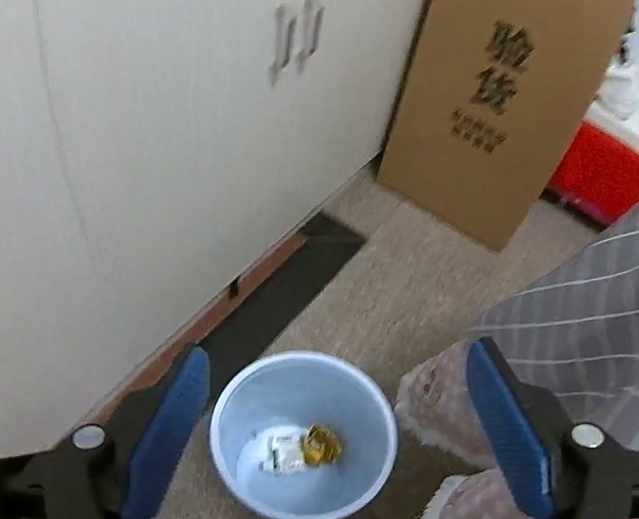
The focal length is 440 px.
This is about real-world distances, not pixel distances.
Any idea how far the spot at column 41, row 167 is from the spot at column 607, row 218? Roughly 1.554 m.
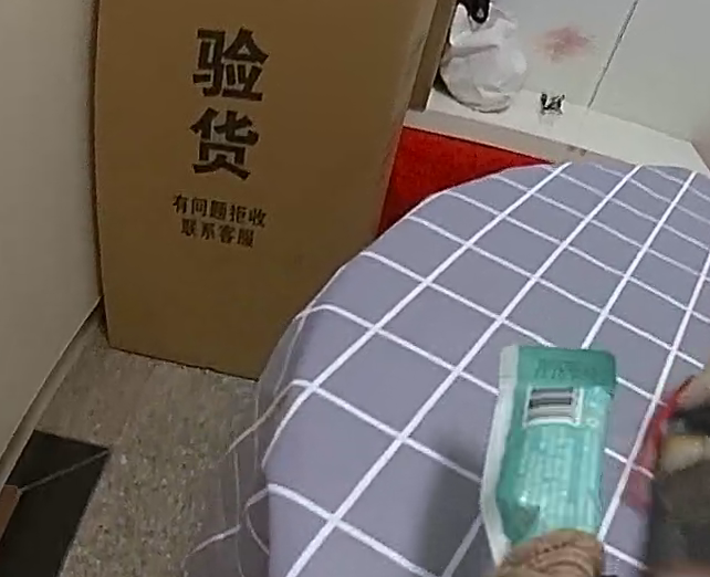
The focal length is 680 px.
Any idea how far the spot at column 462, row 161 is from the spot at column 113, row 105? Roughly 0.664 m.
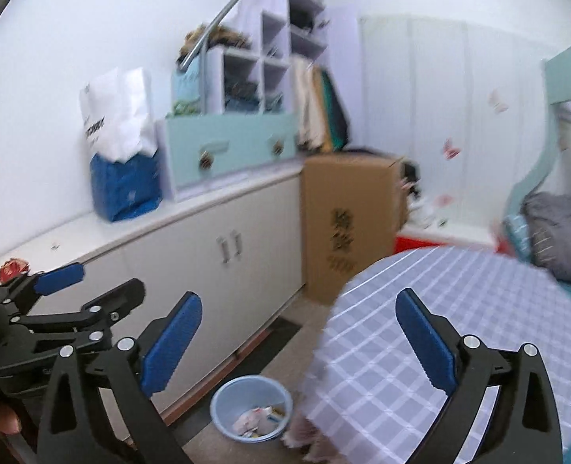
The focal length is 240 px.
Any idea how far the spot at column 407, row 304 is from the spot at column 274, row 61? Roughly 1.286 m.
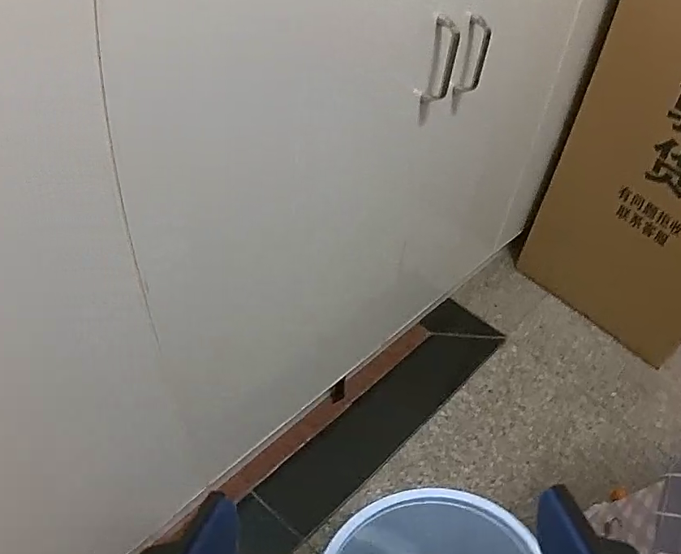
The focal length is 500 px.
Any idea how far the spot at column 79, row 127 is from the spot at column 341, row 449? Roughly 0.663 m.
